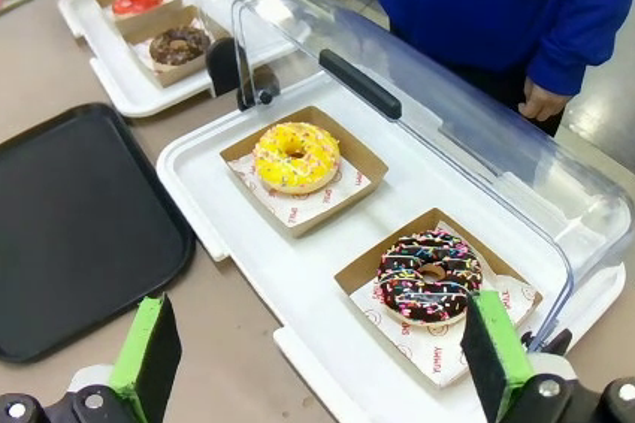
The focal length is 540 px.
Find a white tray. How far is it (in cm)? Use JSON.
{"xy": [378, 396], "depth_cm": 41.7}
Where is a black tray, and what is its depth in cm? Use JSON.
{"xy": [70, 227], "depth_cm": 55.2}
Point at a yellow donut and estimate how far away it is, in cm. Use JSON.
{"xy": [296, 154], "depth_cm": 59.6}
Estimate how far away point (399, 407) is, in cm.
41.0
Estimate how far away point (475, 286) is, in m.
0.46
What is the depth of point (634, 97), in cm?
184.0
